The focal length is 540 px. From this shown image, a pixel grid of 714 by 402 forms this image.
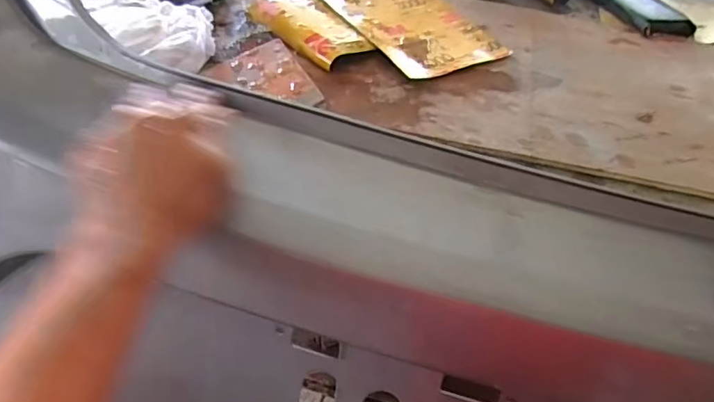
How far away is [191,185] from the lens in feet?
1.223

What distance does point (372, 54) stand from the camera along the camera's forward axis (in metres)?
0.546

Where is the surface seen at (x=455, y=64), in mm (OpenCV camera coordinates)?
(102, -140, 540)

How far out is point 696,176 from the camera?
453mm

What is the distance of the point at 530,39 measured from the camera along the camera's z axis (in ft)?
1.959

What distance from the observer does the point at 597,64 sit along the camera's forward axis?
1.873 feet

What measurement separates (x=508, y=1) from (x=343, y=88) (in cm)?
32.0

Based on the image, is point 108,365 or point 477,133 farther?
point 477,133

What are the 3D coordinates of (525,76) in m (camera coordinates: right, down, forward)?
(0.177, -0.130, 0.548)

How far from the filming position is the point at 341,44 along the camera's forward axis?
0.543 metres

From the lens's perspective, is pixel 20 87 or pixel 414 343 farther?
pixel 20 87

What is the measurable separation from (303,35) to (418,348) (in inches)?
13.09

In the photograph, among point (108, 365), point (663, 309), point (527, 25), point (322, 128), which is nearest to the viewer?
point (108, 365)

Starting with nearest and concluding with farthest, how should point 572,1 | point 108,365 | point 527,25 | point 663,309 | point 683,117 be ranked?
1. point 108,365
2. point 663,309
3. point 683,117
4. point 527,25
5. point 572,1

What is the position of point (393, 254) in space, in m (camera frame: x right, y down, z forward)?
(0.029, 0.040, 0.407)

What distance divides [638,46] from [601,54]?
0.058 m

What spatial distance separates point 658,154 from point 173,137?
0.409 meters

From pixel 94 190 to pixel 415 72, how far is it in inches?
12.10

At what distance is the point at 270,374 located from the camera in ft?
2.118

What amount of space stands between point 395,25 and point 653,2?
0.350 metres

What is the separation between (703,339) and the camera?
1.187 ft

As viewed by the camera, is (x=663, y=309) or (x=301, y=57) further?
(x=301, y=57)

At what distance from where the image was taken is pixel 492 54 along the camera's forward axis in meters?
0.568
